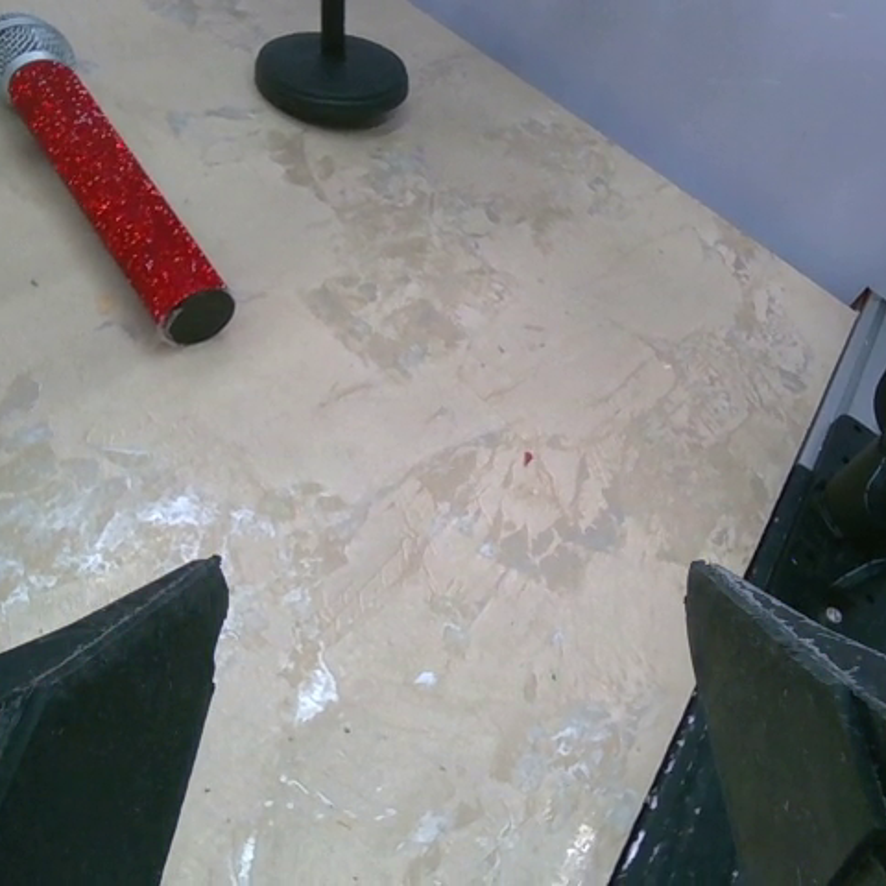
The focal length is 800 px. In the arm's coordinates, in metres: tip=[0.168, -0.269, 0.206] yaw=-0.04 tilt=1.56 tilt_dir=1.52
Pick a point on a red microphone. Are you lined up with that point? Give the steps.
Red microphone: at (26, 59)
Going straight down, the gripper lands at: (296, 850)
Offset right in the image ≈ -0.214 m
Offset up in the image ≈ 0.365 m
Image right, in the arm's axes = (cos(yaw), sin(yaw)) = (cos(-0.04), sin(-0.04)) = (0.999, -0.040)
Image up, in the arm's axes = (-sin(yaw), cos(yaw)) = (0.040, 0.999)
Move = offset right × image right + offset up × image up = -0.214 × (0.999, -0.040) + 0.365 × (0.040, 0.999) = (-0.199, 0.373) m
Goal = tip + move = (0.168, -0.269) + (-0.199, 0.373) = (-0.031, 0.104) m
Length of the move = √((-0.199)² + 0.373²) = 0.423 m
Lined up (within 0.02 m)? 0.423 ≥ 0.02, so no
